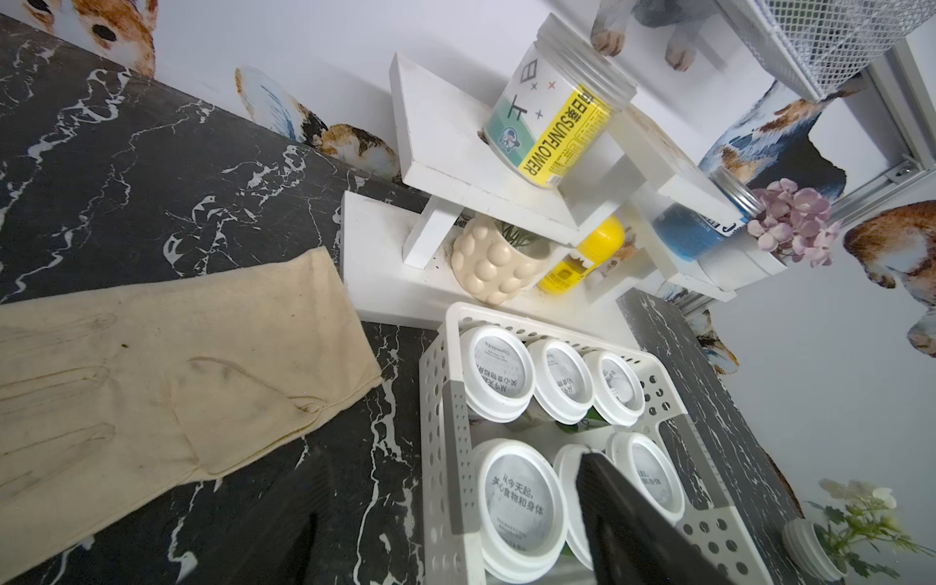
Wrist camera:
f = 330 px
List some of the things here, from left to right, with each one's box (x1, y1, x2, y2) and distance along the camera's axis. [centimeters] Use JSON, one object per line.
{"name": "beige cloth bag", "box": [0, 248, 381, 582], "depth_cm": 17.6}
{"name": "white wooden shelf", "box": [340, 192, 636, 346], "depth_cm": 31.5}
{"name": "white wooden shelf", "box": [390, 54, 644, 268], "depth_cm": 21.7}
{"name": "white plastic basket", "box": [419, 303, 772, 585], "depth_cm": 19.4}
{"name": "white potted plant", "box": [450, 214, 550, 305], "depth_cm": 33.7}
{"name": "white lidded jar", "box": [460, 325, 536, 423], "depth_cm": 26.0}
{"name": "white lidded jar", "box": [471, 439, 569, 584], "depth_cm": 21.2}
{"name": "white lidded jar", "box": [484, 14, 636, 188], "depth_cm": 22.5}
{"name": "white lidded jar", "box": [510, 338, 594, 431], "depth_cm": 26.7}
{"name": "yellow bottle", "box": [537, 215, 625, 295], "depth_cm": 44.4}
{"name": "white lidded jar", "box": [584, 351, 645, 427], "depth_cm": 29.8}
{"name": "white lidded jar", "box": [605, 431, 686, 525], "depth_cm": 26.2}
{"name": "blue jar", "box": [652, 167, 764, 262], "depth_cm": 37.8}
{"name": "white potted plant", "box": [699, 178, 841, 290], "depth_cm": 33.9}
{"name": "pink flower", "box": [747, 215, 794, 252], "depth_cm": 34.6}

